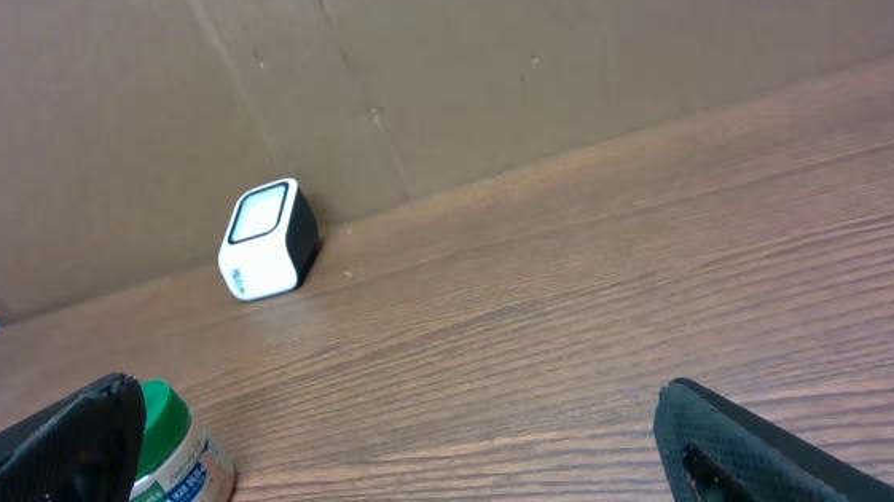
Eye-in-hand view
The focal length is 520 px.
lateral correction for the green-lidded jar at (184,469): left
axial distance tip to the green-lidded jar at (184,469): 6 in
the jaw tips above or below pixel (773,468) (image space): above
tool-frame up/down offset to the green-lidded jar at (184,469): 8 in down
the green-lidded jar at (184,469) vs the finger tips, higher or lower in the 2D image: lower
